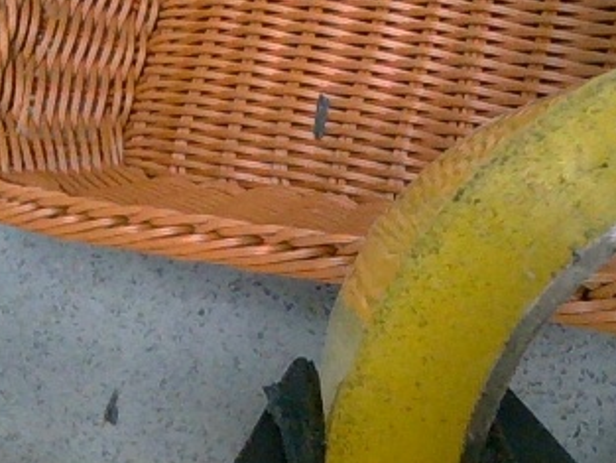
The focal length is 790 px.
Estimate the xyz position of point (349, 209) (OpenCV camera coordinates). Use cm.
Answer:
(1.4, -0.7, 27.3)

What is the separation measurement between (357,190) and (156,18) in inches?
4.77

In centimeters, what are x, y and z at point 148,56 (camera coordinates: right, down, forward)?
(-6.6, -7.3, 32.9)

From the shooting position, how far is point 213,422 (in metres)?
0.290

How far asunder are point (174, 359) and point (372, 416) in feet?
0.760

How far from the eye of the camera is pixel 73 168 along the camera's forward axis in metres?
0.300

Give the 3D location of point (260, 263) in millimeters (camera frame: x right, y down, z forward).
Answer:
(-14, 9, 229)

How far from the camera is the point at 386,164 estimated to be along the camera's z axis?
0.284 meters

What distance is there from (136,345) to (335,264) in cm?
12.1

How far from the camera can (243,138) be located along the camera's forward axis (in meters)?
0.303

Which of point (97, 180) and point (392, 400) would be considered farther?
point (97, 180)

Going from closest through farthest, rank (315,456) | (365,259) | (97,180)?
(315,456), (365,259), (97,180)

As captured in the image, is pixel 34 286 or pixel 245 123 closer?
pixel 245 123

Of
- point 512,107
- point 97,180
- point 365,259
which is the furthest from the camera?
point 97,180

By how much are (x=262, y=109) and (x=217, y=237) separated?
8.3 centimetres

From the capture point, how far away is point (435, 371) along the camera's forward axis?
0.080 meters

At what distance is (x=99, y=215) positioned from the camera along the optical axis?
0.251 meters

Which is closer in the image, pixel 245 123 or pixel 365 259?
pixel 365 259

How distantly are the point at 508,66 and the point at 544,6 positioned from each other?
0.081 ft

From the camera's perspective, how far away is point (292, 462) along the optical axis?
7.7 cm

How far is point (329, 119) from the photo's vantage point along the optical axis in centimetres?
29.4

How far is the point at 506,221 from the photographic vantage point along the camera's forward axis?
8.0 centimetres

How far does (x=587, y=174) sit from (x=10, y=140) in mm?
249
